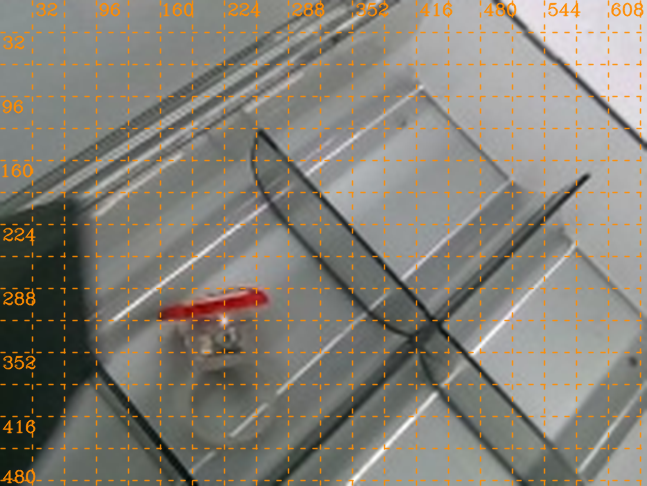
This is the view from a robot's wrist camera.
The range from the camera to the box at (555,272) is 8 inches.
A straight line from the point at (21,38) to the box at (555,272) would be 6 inches long.
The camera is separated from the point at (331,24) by 6 inches.
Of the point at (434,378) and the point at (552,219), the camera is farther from the point at (552,219).
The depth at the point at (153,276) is 7 inches.
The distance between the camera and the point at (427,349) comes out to 7 inches.
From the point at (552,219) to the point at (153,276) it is 4 inches.
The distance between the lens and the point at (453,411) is 7 inches.
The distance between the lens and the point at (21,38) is 7 inches.
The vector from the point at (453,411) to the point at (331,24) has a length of 4 inches.
